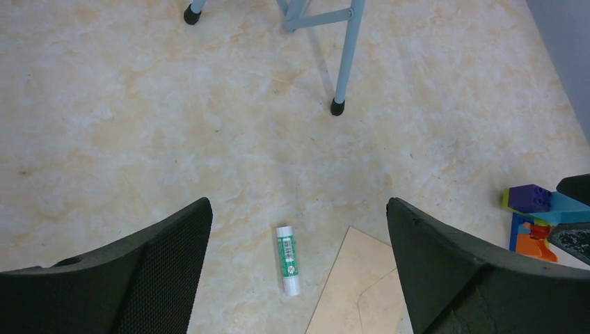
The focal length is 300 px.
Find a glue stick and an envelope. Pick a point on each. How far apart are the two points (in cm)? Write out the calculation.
Glue stick: at (287, 255), depth: about 36.3 cm
Envelope: at (361, 305), depth: about 38.8 cm
Offset in the image plane: about 11.9 cm
Depth offset = 38.8 - 36.3 = 2.5 cm
Distance = sqrt(offset in the image plane^2 + depth offset^2) = sqrt(11.9^2 + 2.5^2) = 12.2 cm
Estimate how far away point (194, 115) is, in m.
0.39
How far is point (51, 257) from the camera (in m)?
0.32
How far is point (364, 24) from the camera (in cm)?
48.8
